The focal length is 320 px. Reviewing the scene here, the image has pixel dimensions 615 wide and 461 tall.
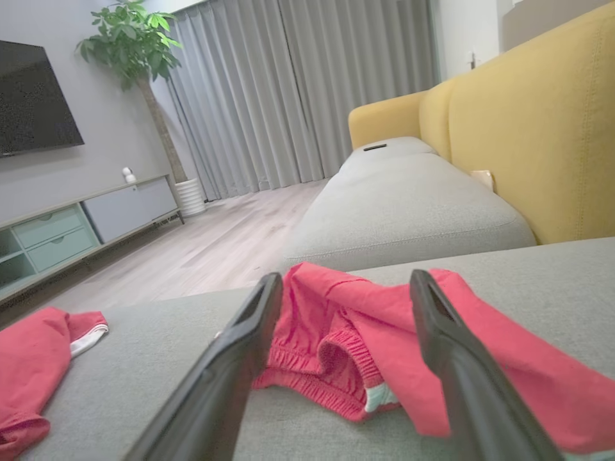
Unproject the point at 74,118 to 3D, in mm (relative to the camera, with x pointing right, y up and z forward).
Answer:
(-1774, 850, 2636)

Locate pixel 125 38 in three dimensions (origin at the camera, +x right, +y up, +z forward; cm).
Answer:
(-155.6, 164.9, 296.2)

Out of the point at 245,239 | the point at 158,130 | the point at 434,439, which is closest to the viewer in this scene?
the point at 434,439

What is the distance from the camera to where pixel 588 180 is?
0.469 meters

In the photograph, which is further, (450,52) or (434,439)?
(450,52)

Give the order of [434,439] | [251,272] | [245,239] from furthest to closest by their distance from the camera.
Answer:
[245,239]
[251,272]
[434,439]

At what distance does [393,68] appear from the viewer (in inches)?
131.58

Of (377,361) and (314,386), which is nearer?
(377,361)

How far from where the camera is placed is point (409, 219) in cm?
66.7

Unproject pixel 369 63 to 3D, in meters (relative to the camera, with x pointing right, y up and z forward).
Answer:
(0.652, 1.749, 3.385)

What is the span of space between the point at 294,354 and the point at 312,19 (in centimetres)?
386.2

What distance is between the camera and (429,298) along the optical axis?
9.1 centimetres

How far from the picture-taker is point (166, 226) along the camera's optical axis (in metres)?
3.343

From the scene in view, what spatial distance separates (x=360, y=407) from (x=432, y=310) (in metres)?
0.165

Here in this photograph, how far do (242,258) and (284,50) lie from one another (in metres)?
2.688

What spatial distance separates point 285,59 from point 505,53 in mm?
3117

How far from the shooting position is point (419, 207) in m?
0.707

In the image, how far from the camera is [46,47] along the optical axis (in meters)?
2.626

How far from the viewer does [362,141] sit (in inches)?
112.37

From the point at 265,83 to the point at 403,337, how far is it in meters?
3.900

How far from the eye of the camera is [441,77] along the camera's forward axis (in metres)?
3.055

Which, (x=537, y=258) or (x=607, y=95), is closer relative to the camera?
(x=537, y=258)

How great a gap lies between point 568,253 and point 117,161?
344.7cm
